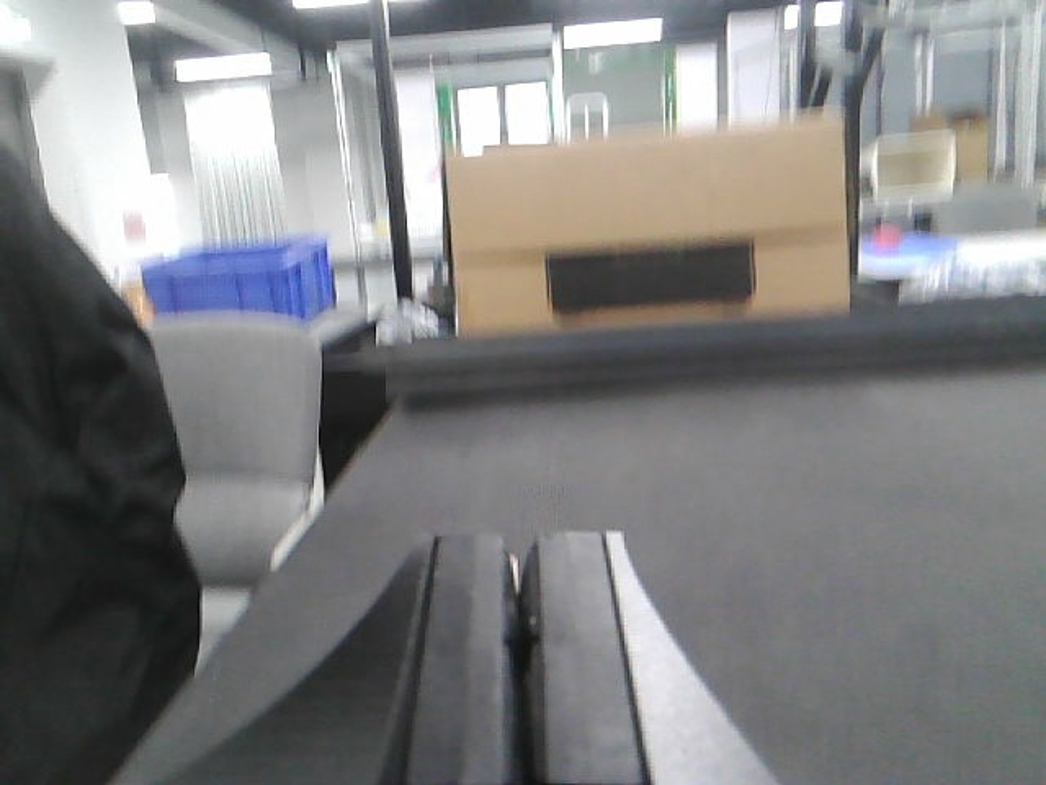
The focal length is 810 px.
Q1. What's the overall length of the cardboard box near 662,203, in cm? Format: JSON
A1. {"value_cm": 46}

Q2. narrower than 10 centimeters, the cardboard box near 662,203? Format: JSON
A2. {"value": false}

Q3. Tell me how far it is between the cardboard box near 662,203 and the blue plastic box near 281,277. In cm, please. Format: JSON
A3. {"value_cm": 90}

